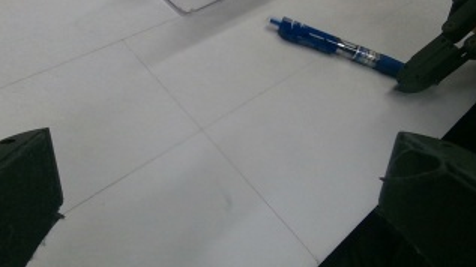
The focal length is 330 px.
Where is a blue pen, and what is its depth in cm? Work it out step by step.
Location: (296, 32)
Endpoints: (270, 23), (398, 71)
Span in pixels = √((398 - 270)² + (71 - 23)²) = 137 px
True span ≈ 11.2 cm
Distance = focal length · true span / span in pixels = 330 · 11.2 / 137 = 27.0 cm
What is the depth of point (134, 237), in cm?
17.3
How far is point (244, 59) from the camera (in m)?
0.249
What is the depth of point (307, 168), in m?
0.214
